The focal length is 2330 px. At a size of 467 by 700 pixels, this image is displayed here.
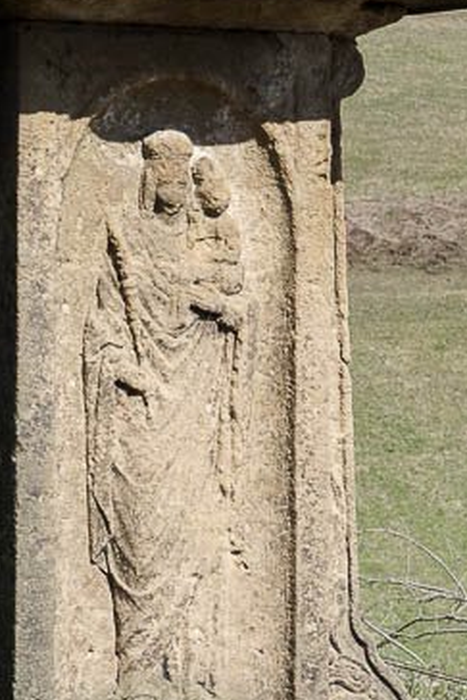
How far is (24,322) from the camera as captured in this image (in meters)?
4.24

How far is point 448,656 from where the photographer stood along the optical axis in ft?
55.2

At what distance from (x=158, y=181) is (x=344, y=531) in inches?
30.6

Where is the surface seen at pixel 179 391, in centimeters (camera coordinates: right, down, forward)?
(-10, 8, 442)

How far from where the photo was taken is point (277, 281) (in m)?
4.54

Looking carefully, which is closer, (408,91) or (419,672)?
(419,672)

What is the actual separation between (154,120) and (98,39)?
198 mm

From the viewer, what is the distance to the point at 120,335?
4.37m

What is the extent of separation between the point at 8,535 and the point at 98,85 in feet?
2.78

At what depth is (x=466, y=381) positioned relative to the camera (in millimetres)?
30360

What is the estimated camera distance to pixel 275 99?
14.8ft

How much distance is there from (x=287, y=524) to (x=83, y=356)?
53 cm

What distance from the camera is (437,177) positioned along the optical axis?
43680 millimetres

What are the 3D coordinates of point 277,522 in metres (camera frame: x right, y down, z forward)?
(0.09, 0.33, 4.51)

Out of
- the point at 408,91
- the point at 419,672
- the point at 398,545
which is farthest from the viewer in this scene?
the point at 408,91

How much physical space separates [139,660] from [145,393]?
505 millimetres

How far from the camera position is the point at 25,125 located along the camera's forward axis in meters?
4.25

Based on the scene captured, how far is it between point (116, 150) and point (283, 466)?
683 mm

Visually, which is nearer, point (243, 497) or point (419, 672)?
point (243, 497)

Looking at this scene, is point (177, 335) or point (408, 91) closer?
point (177, 335)

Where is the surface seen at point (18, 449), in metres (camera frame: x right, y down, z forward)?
(-0.39, 0.18, 4.24)

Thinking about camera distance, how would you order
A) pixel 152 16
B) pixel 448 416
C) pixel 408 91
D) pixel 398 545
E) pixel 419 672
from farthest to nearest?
pixel 408 91 > pixel 448 416 > pixel 398 545 > pixel 419 672 > pixel 152 16

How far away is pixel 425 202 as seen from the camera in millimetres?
41663
